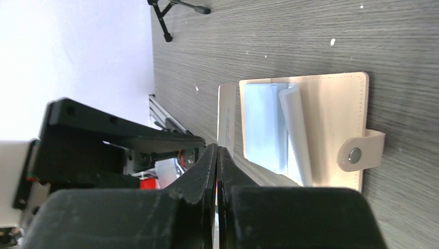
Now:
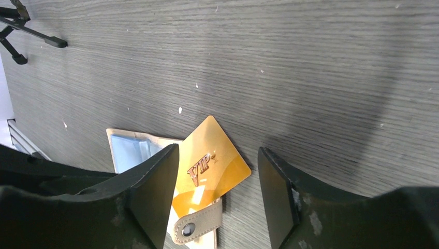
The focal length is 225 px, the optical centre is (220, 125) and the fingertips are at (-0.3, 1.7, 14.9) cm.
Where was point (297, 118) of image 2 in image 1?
out of view
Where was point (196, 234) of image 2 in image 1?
[359, 164]
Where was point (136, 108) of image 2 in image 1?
[275, 53]
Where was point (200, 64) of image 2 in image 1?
out of view
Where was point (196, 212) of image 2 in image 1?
[364, 139]
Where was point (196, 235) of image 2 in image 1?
[359, 166]
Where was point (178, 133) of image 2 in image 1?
[326, 68]
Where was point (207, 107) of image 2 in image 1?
[374, 27]
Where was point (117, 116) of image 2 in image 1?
[252, 68]
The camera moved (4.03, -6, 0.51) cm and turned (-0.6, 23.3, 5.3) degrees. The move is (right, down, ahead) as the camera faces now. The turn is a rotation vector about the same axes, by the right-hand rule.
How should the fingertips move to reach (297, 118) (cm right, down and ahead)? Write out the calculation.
Same point in image 1: out of view, so can't triangulate
Estimated depth ~ 13.3 cm
Right of the camera = (x - centre x) * depth / focal length = (297 - 220) * 13.3 / 225 = 4.6 cm
Down from the camera = (y - centre y) * depth / focal length = (118 - 125) * 13.3 / 225 = -0.4 cm
Offset = (right, down, depth) - fingertips = (4.6, -0.4, 13.3) - (-0.3, 1.7, 14.9) = (4.9, -2.1, -1.6) cm
Between the fingers? no
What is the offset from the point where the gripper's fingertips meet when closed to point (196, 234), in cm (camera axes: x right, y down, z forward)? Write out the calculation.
Same point in image 1: (359, 164)
Lens distortion: small
Without the rotation = (359, 164) rotated by (0.6, -23.3, -5.3) degrees = (256, 149)
Disparity in y = 149 - 234 = -85 px
Pixels from centre = 149 - 125 = 24 px
Depth = (focal length * move down - pixels from centre * move ahead) / disparity = (225 * (-6) - 24 * 0.51) / (-85) = (-1350 - 12.24) / (-85) = -1362.24 / (-85) = 16.0 cm
Right of the camera = (x - centre x) * depth / focal length = (196 - 220) * 16.0 / 225 = -1.7 cm
Down from the camera = (y - centre y) * depth / focal length = (234 - 125) * 16.0 / 225 = 7.8 cm
Offset = (right, down, depth) - fingertips = (-1.7, 7.8, 16.0) - (-0.3, 1.7, 14.9) = (-1.4, 6.1, 1.1) cm
Between the fingers? no
